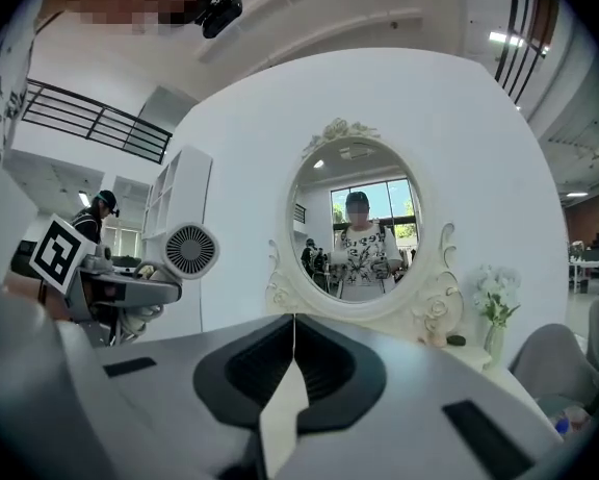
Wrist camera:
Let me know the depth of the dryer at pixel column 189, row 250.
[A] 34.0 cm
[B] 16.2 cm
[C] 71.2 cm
[B]
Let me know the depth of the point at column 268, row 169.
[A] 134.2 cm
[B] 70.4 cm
[B]
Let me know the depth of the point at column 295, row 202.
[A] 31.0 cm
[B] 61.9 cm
[B]
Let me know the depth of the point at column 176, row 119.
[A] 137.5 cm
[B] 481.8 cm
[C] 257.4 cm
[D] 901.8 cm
[C]
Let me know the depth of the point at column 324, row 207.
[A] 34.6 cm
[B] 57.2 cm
[B]
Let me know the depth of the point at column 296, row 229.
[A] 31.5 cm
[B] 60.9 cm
[B]
